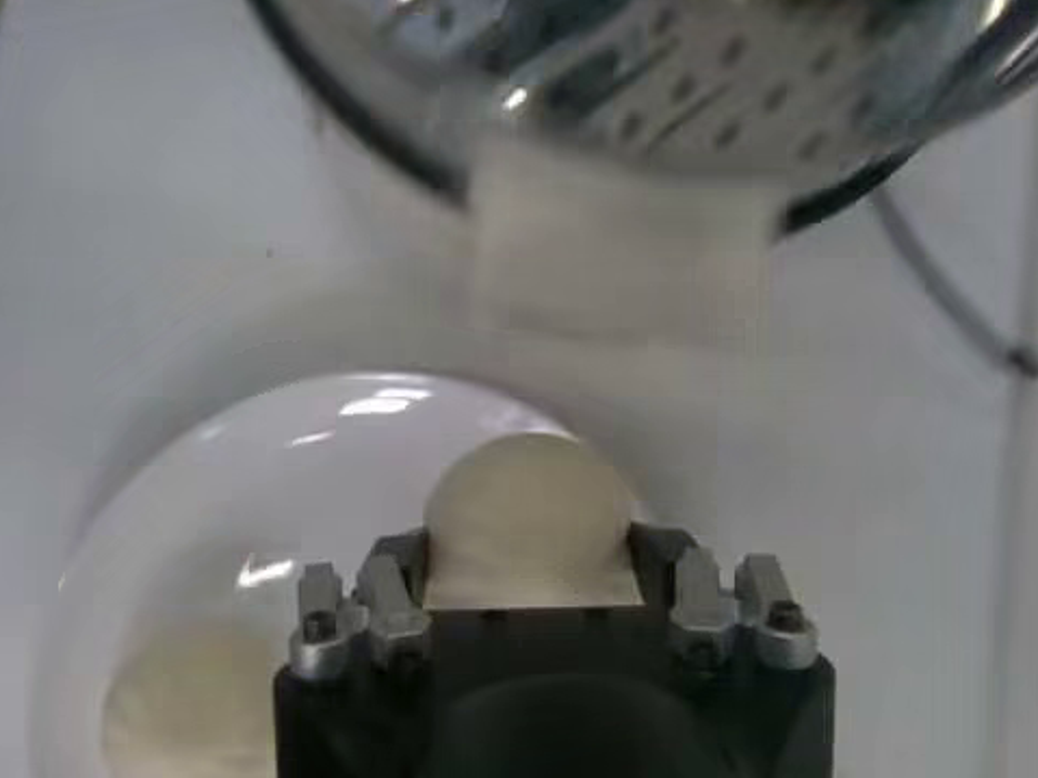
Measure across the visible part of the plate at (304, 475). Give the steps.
Actual size: about 23.9 cm
Edges: (31, 710), (444, 377)
Apparent size = sqrt((444 - 31)^2 + (710 - 377)^2) = 531 px
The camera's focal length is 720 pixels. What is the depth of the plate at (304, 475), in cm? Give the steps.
Distance from the camera = focal length * actual size / apparent size = 720 * 23.9 / 531 = 32.4 cm
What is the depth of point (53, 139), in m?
0.37
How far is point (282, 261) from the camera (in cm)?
37.6
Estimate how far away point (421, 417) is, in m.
0.36
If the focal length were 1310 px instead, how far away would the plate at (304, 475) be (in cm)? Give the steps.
Distance from the camera = focal length * actual size / apparent size = 1310 * 23.9 / 531 = 59.0 cm
